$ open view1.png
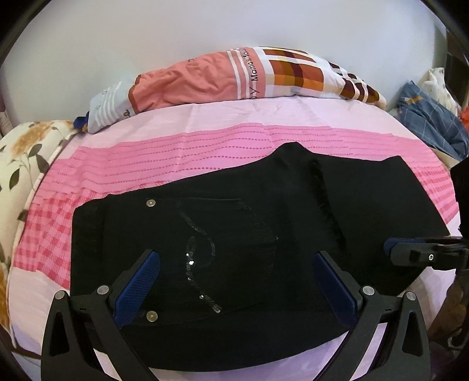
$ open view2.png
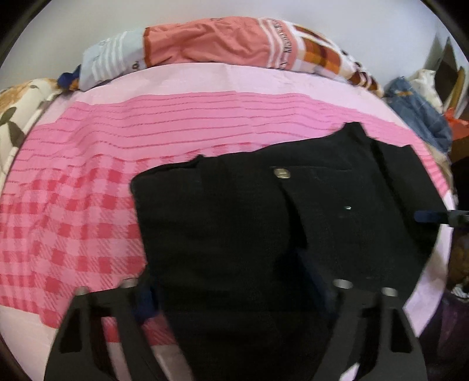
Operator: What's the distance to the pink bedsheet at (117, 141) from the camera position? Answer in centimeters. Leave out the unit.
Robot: 16.3
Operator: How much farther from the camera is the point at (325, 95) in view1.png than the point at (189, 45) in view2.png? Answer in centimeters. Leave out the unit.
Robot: 17.6
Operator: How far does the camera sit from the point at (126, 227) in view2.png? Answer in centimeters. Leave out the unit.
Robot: 12.0
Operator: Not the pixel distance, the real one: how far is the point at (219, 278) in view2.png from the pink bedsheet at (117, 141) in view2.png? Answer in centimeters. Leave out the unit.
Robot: 17.9
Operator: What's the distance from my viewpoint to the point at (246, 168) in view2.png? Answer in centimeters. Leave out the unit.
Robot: 12.6
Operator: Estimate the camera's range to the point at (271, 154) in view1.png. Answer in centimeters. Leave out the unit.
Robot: 24.6
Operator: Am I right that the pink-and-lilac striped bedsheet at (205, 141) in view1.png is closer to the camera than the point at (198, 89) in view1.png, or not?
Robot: Yes
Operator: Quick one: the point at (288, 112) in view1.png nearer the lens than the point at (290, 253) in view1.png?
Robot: No
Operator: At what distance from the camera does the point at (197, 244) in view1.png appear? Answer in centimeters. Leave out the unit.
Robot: 16.1
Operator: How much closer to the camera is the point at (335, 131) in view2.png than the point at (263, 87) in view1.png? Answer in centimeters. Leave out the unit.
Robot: 18.2
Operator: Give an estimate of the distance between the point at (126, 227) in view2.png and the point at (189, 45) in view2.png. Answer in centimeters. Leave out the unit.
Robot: 38.3
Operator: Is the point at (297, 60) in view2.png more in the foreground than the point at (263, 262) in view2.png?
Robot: No
